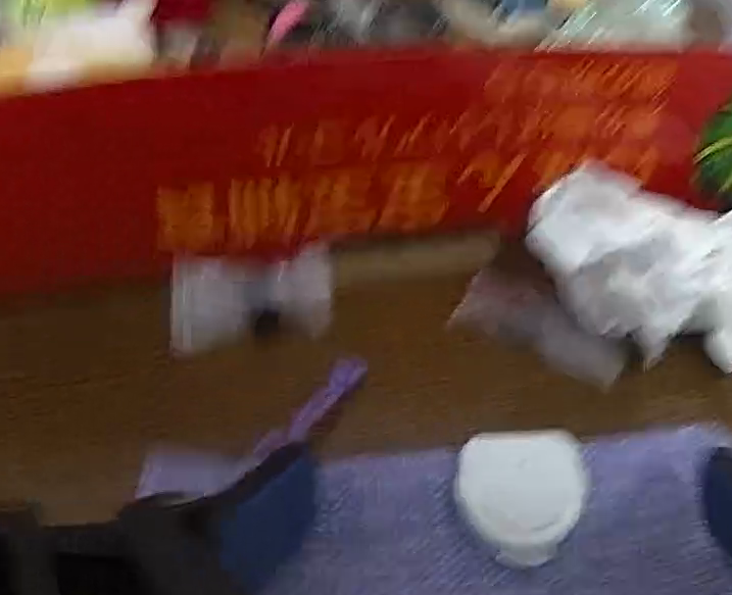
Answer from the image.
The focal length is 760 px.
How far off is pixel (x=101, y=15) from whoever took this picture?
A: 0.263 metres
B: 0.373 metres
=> A
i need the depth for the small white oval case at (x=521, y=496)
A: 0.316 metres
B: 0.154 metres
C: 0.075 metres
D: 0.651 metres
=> B
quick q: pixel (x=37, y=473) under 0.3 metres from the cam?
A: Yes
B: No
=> A
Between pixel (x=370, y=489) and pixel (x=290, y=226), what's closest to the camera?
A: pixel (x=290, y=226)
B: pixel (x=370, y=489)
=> B
